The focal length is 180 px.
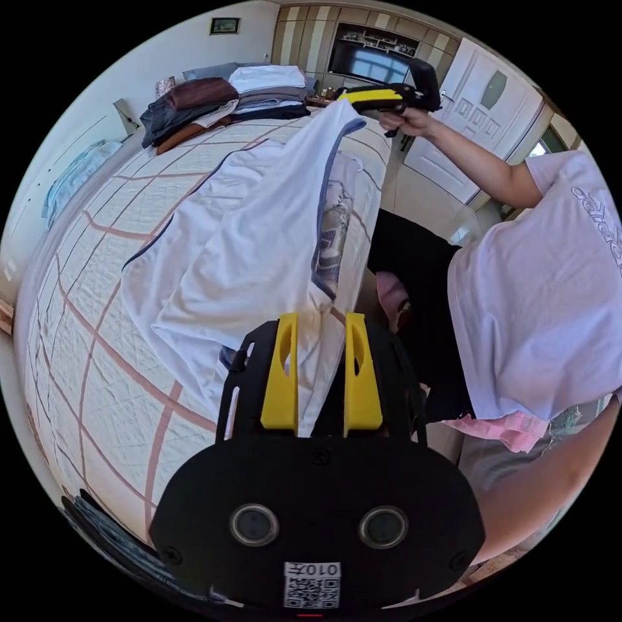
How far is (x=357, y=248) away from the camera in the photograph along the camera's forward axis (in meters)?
0.27

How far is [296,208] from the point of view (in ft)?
0.76

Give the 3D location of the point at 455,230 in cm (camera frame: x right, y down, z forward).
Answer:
(130.1, -78.7, 122.9)

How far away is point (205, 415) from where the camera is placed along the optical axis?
0.15m

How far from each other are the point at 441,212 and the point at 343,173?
1660 mm

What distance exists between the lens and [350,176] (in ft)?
0.96

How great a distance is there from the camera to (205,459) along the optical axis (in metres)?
0.04

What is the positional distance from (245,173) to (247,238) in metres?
0.17

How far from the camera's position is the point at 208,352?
0.17 metres

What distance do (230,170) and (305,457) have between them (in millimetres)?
412

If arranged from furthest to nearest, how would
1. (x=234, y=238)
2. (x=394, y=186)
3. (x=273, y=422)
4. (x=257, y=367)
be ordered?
1. (x=394, y=186)
2. (x=234, y=238)
3. (x=257, y=367)
4. (x=273, y=422)

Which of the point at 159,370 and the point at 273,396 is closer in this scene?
the point at 273,396

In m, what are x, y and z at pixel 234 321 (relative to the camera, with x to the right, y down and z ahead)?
(-0.079, 0.004, 0.174)

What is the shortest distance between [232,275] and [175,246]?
0.11 metres

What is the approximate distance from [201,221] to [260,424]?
0.27m

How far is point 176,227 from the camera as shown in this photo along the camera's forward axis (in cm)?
20.5

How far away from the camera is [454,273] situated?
288mm

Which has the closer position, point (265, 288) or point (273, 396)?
point (273, 396)

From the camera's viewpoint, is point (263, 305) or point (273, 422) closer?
point (273, 422)

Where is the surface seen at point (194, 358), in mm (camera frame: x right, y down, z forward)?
(-122, 43, 162)

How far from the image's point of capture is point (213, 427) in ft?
0.49

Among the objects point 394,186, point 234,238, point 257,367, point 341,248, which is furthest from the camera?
point 394,186

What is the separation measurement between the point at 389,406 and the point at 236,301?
0.558 feet
